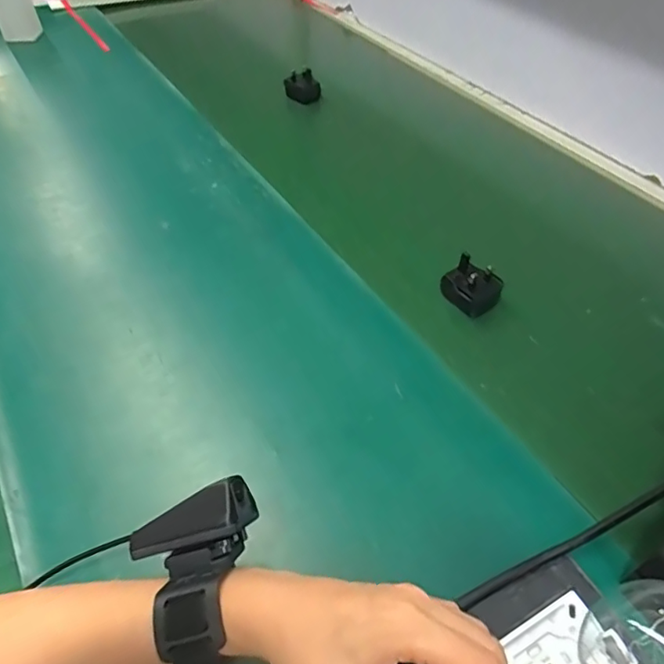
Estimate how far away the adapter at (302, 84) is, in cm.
82.3
